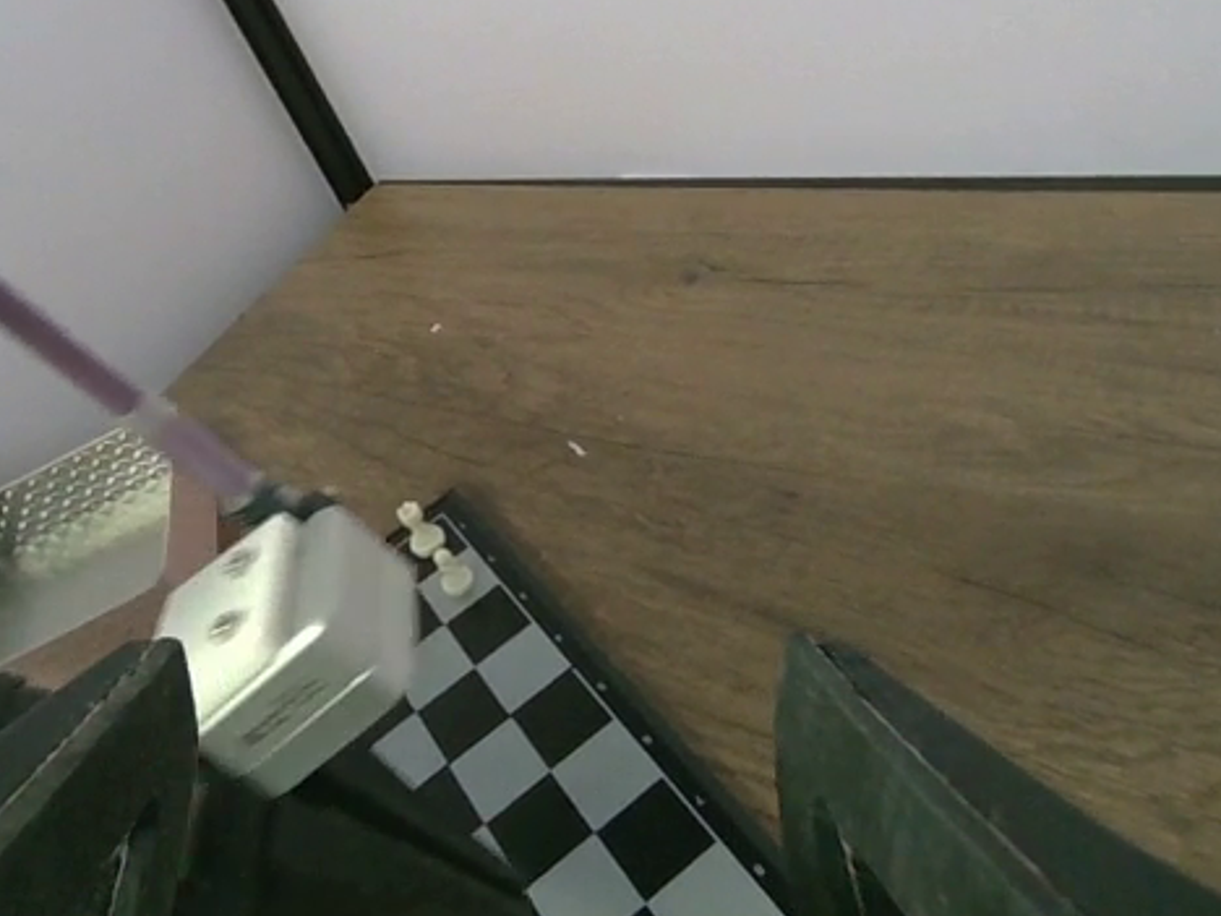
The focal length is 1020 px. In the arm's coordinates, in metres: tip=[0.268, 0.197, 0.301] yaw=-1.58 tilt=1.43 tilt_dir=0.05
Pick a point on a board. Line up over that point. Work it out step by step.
Board: at (530, 750)
Where the gripper would land: below the picture
Error right in the picture ≈ -0.091 m
Error up in the picture ≈ 0.183 m
Picture right, in the arm's axes = (cos(yaw), sin(yaw)) = (cos(-1.58), sin(-1.58)) = (-0.009, -1.000)
Picture up, in the arm's axes = (-sin(yaw), cos(yaw)) = (1.000, -0.009)
Move = error right · picture right + error up · picture up = -0.091 · (-0.009, -1.000) + 0.183 · (1.000, -0.009) = (0.184, 0.089) m
Target = tip + move = (0.268, 0.197) + (0.184, 0.089) = (0.452, 0.286) m
Length of the move = √(0.184² + 0.089²) = 0.204 m
Lined up to begin with (within 0.02 m)? 0.204 ≥ 0.02, so no
